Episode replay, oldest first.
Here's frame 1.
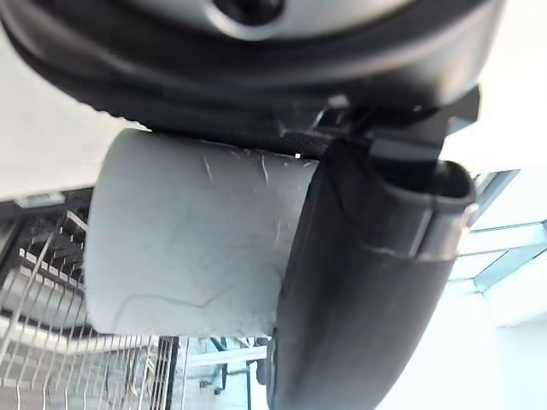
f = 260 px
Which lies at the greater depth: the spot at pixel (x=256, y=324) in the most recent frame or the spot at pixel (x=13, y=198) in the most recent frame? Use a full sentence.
Ranking the spot at pixel (x=256, y=324) in the most recent frame and the spot at pixel (x=13, y=198) in the most recent frame by depth, the farther comes out as the spot at pixel (x=13, y=198) in the most recent frame.
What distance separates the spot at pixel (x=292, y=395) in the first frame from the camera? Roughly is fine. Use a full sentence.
From the lens, the spot at pixel (x=292, y=395) in the first frame is about 73 millimetres away.
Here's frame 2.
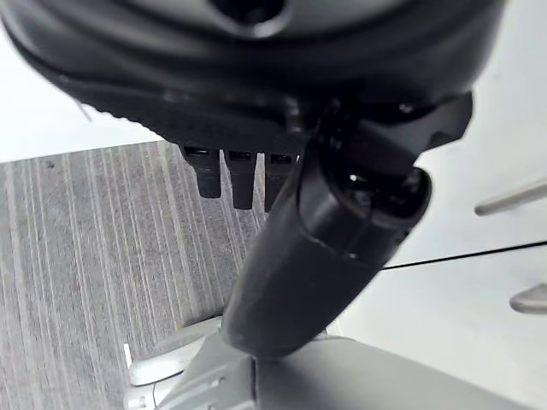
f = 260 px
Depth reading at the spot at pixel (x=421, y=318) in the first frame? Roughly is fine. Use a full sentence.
The distance from the camera to the spot at pixel (x=421, y=318) in the first frame comes out to 61 millimetres.
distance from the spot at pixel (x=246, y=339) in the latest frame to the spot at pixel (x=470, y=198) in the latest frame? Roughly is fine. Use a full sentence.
The direct distance between the spot at pixel (x=246, y=339) in the latest frame and the spot at pixel (x=470, y=198) in the latest frame works out to 196 millimetres.
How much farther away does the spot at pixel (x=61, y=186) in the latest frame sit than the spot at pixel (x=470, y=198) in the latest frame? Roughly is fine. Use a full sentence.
The depth of the spot at pixel (x=61, y=186) in the latest frame exceeds that of the spot at pixel (x=470, y=198) in the latest frame by 387 millimetres.
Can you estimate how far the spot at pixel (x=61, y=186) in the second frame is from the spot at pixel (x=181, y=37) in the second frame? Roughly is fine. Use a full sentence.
The 3D distance between the spot at pixel (x=181, y=37) in the second frame and the spot at pixel (x=61, y=186) in the second frame comes to 727 millimetres.
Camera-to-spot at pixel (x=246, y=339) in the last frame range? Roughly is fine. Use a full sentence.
The depth at the spot at pixel (x=246, y=339) in the last frame is 93 millimetres.
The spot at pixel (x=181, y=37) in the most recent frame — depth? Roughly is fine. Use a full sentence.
From the lens, the spot at pixel (x=181, y=37) in the most recent frame is about 44 millimetres away.
